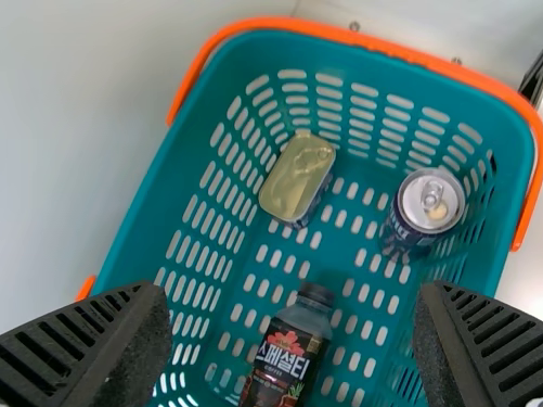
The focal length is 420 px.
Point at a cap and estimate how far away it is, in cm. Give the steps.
Position in the image: (310, 290)
Edges: (301, 286), (333, 299)
Apparent span = sqrt((333 - 301)^2 + (299 - 286)^2) = 35 px
Real span ≈ 3.5 cm
Depth = focal length * real span / apparent span = 420 * 3.5 / 35 = 42.0 cm
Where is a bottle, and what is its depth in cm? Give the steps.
Position in the image: (293, 347)
Edges: (258, 351), (316, 375)
Apparent span = sqrt((316 - 258)^2 + (375 - 351)^2) = 63 px
Real span ≈ 6.1 cm
Depth = focal length * real span / apparent span = 420 * 6.1 / 63 = 40.7 cm
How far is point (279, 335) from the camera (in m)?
0.409
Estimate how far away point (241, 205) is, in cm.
44.2
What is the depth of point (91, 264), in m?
0.398
